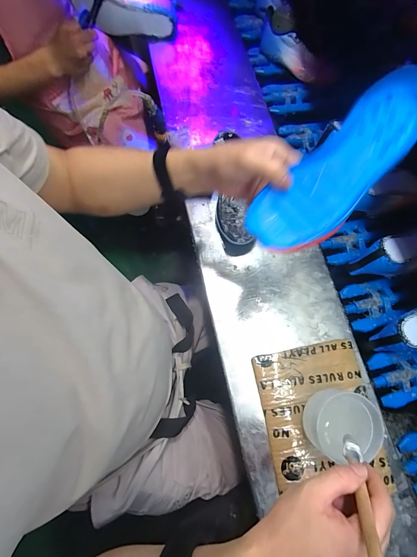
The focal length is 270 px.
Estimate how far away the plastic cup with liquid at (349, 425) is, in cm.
40.2
